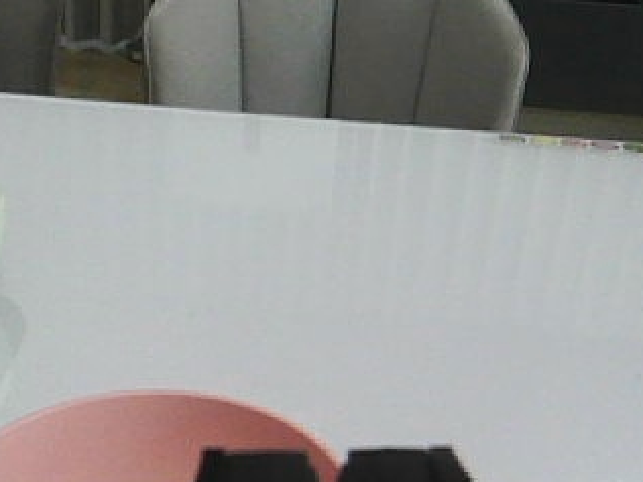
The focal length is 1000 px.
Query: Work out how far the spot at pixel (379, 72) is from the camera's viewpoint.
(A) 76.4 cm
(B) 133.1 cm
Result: (B) 133.1 cm
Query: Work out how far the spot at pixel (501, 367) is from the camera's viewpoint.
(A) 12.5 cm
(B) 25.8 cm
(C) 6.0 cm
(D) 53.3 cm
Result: (D) 53.3 cm
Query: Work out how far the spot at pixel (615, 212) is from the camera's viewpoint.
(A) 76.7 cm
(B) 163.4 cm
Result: (A) 76.7 cm
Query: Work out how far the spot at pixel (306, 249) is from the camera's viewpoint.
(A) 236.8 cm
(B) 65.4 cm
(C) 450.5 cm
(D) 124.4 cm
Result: (B) 65.4 cm
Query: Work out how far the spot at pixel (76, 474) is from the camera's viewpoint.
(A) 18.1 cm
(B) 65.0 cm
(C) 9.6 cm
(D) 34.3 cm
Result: (D) 34.3 cm
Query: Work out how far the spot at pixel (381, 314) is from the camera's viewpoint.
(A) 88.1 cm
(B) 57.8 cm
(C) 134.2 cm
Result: (B) 57.8 cm
